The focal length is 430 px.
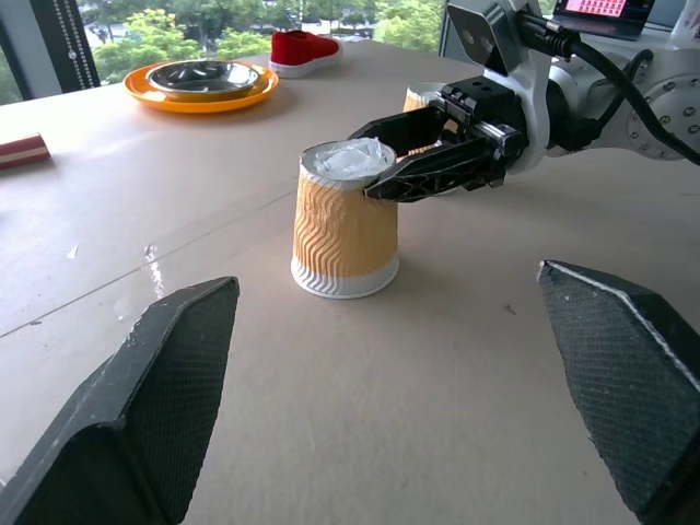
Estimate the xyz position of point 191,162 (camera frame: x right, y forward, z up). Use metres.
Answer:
(-0.160, 0.428, 0.101)

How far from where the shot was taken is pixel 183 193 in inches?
14.98

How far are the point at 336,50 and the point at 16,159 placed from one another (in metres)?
0.487

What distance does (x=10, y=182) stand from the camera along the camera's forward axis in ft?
1.227

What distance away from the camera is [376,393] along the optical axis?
22.9cm

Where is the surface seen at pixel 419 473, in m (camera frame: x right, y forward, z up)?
(0.030, 0.196, -0.095)

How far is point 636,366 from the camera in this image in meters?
0.068

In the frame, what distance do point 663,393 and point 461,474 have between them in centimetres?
15.4

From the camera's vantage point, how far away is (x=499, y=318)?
280 millimetres

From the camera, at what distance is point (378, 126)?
289 mm

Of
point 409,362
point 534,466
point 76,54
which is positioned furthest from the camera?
point 76,54

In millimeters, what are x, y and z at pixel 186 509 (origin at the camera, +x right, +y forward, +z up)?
(-28, 71, -41)

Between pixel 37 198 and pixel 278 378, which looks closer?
pixel 278 378

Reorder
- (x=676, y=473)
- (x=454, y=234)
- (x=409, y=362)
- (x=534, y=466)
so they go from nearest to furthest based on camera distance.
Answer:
(x=676, y=473) < (x=534, y=466) < (x=409, y=362) < (x=454, y=234)

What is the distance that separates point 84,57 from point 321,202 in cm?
76.1

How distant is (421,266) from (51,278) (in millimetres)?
249

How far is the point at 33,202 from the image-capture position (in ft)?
1.149

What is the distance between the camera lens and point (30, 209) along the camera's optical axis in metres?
0.341

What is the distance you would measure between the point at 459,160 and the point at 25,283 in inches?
11.01

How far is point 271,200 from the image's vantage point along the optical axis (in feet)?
1.243

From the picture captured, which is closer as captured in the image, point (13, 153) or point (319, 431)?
point (319, 431)

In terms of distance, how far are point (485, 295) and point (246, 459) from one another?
0.184 meters

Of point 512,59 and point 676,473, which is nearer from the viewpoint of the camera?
point 676,473
